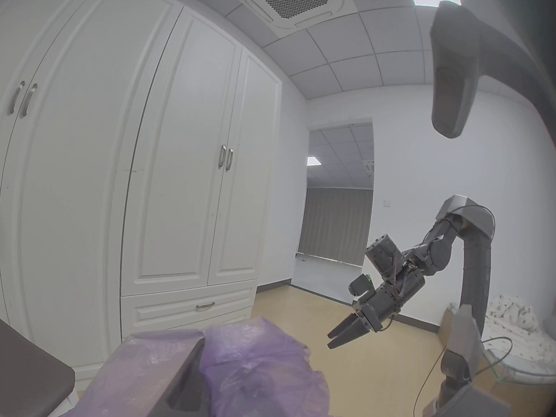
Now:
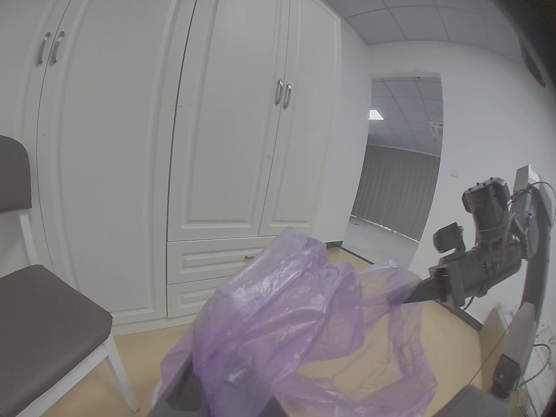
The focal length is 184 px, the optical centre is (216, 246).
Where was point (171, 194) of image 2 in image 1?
[123, 251]
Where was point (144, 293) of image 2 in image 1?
[99, 347]
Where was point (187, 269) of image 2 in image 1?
[141, 322]
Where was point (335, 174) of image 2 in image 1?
[278, 220]
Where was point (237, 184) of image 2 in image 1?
[185, 240]
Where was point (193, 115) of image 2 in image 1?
[145, 179]
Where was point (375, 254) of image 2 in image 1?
[323, 286]
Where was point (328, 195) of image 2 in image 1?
[272, 239]
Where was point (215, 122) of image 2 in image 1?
[165, 186]
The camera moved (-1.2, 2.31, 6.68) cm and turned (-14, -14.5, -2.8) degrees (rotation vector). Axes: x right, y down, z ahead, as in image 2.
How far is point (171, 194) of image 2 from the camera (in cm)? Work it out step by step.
Same point in image 1: (123, 251)
Lens distortion: too large to triangulate
Depth ≈ 57.0 cm
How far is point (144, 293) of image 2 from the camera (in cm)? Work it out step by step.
Same point in image 1: (99, 347)
Lens distortion: too large to triangulate
Depth ≈ 67.6 cm
